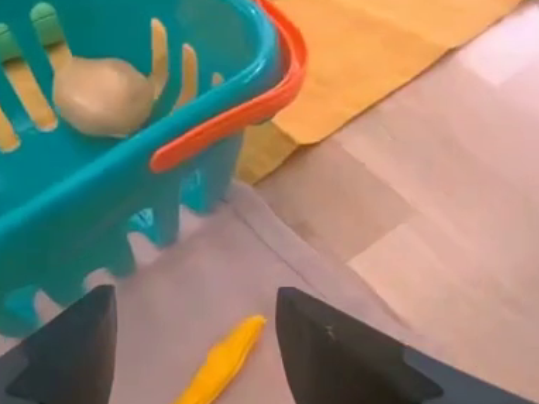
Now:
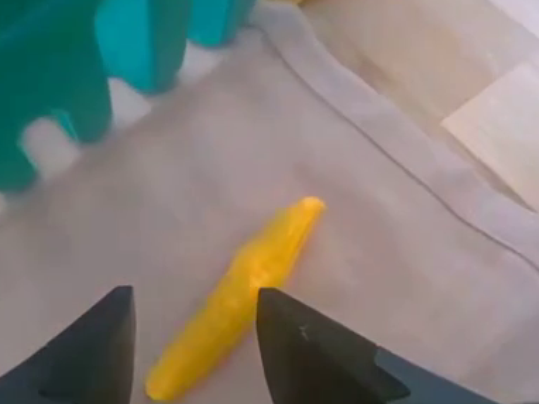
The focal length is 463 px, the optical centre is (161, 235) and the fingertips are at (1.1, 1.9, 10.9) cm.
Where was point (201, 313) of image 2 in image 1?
[187, 390]
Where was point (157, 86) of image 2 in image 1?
[164, 242]
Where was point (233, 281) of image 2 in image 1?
[208, 369]
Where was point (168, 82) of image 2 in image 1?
[171, 239]
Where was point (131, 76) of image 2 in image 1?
[148, 232]
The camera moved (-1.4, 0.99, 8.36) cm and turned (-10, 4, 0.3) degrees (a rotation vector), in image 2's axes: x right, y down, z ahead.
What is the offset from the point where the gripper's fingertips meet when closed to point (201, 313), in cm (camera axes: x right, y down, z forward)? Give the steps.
In image 1: (187, 390)
Lens distortion: small
Without the rotation = (187, 390) rotated by (10, -4, -0.3) degrees = (155, 304)
Disparity in x = 155 - 201 = -46 px
Pixels from centre = 155 - 161 = -6 px
Depth = (focal length * move right - pixels from centre * move ahead) / disparity = (463 * (-1.4) - (-6) * 8.36) / (-46) = (-648.2 - (-50.16)) / (-46) = -598.04 / (-46) = 13.0 cm
Right of the camera = (x - centre x) * depth / focal length = (201 - 161) * 13.0 / 463 = 1.1 cm
Down from the camera = (y - centre y) * depth / focal length = (313 - 235) * 13.0 / 463 = 2.2 cm
From the fingertips = (right, down, depth) - fingertips = (1.1, 2.2, 13.0) - (1.1, 1.9, 10.9) = (0.0, 0.3, 2.1) cm
If I closed now, would that point be between the fingertips? no
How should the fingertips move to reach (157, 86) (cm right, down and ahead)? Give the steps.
In image 1: (164, 242)
Lens distortion: small
Without the rotation = (164, 242) rotated by (10, -4, -0.3) degrees = (131, 161)
Disparity in y = 161 - 86 = 75 px
Pixels from centre = 161 - 235 = -74 px
Depth = (focal length * move down - pixels from centre * move ahead) / disparity = (463 * 0.99 - (-74) * 8.36) / 75 = (458.37 - (-618.64)) / 75 = 1077.01 / 75 = 14.4 cm
Right of the camera = (x - centre x) * depth / focal length = (157 - 161) * 14.4 / 463 = -0.1 cm
Down from the camera = (y - centre y) * depth / focal length = (86 - 235) * 14.4 / 463 = -4.6 cm
From the fingertips = (right, down, depth) - fingertips = (-0.1, -4.6, 14.4) - (1.1, 1.9, 10.9) = (-1.2, -6.5, 3.5) cm
If I closed now, would that point be between the fingertips? no
